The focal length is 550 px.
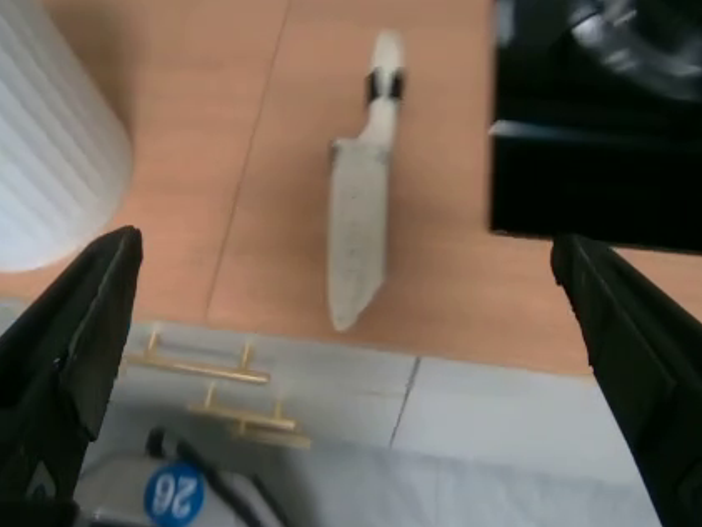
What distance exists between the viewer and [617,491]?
3.487ft

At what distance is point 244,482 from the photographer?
1101mm

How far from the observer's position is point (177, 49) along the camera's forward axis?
511 mm

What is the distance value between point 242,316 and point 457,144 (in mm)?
227

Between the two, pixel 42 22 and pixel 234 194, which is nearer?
pixel 42 22

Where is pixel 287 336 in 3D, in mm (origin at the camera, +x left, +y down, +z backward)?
(48, 54, -405)

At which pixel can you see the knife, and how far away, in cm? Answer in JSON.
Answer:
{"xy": [361, 225], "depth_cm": 42.0}

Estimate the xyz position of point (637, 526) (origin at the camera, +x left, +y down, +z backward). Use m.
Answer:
(-0.529, 0.487, -1.047)

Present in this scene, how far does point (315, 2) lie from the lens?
53.1cm

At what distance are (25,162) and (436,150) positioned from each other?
12.09 inches

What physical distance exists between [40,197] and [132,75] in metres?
0.20

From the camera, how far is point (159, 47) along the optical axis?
1.681ft

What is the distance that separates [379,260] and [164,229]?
176 millimetres

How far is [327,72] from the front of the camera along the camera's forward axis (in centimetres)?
49.6

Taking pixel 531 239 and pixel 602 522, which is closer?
pixel 531 239

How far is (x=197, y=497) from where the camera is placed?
1.09m

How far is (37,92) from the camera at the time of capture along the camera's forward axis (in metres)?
0.32

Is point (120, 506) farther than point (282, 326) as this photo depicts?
Yes
